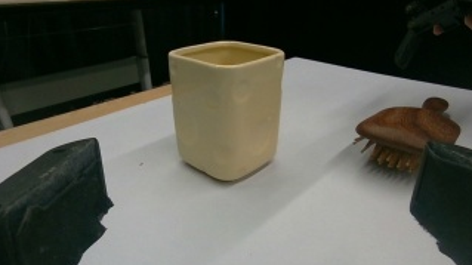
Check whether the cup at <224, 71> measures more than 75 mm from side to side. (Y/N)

Y

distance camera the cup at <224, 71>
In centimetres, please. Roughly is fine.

I'd say 24 cm.

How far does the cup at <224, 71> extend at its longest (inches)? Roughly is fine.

5 in.

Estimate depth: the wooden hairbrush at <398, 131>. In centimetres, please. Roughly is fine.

Maybe 30 cm.

